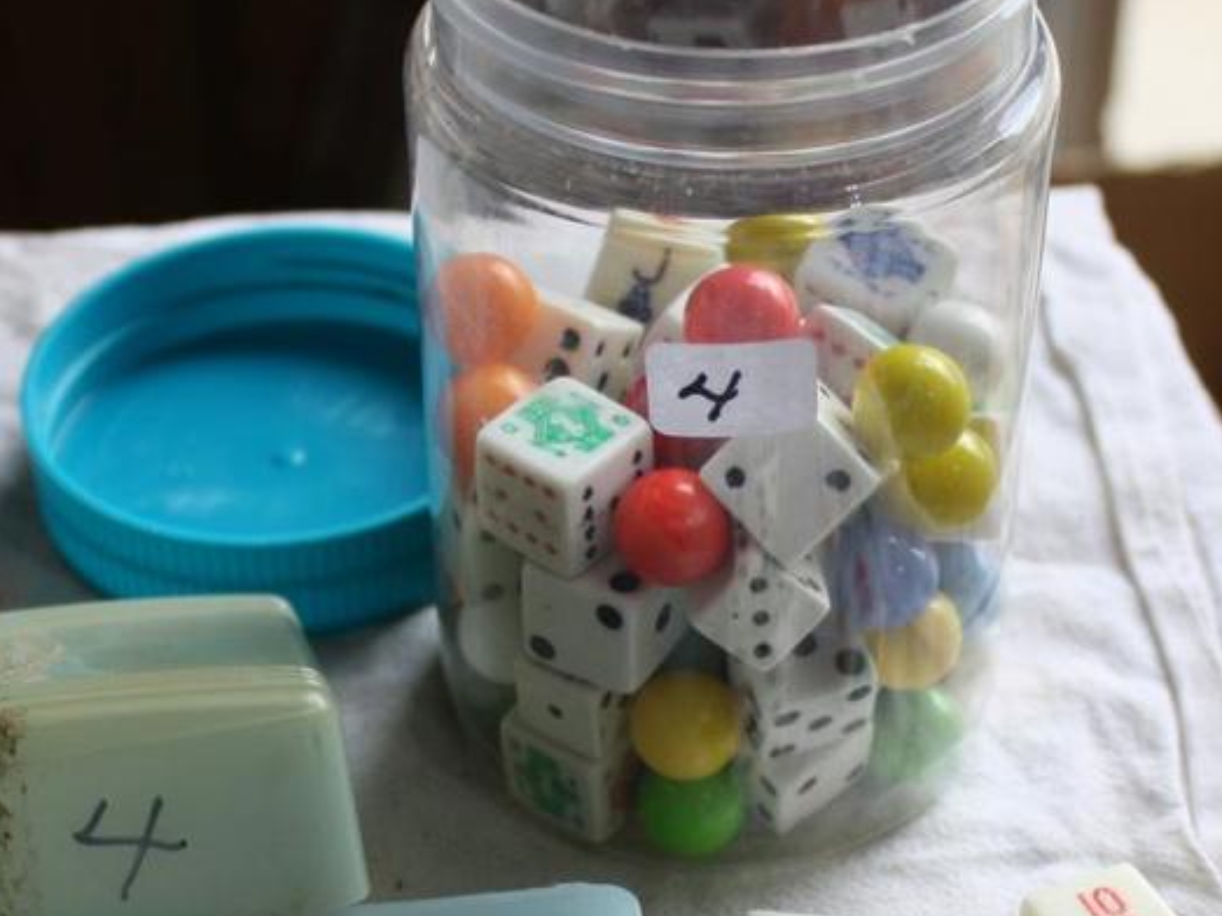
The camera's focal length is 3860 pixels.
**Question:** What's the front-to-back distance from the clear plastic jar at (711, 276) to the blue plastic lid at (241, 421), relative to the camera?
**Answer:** Around 9.1 centimetres.

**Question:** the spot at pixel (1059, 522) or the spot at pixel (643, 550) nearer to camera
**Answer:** The spot at pixel (643, 550).

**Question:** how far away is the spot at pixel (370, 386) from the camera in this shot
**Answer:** Around 56.9 centimetres.

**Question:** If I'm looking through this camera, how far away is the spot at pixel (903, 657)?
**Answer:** Around 49.0 centimetres.

